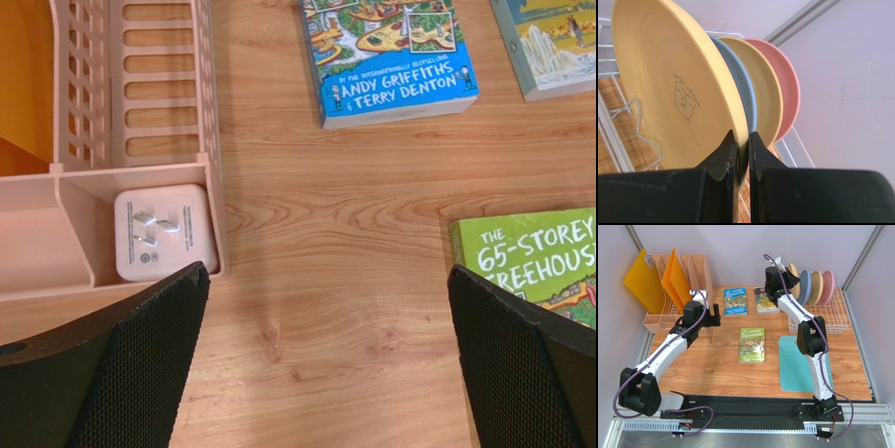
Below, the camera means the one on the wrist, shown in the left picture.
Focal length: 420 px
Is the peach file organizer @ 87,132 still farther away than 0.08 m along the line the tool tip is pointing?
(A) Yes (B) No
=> (A)
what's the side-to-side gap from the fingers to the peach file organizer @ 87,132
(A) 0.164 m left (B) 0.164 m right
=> (A)
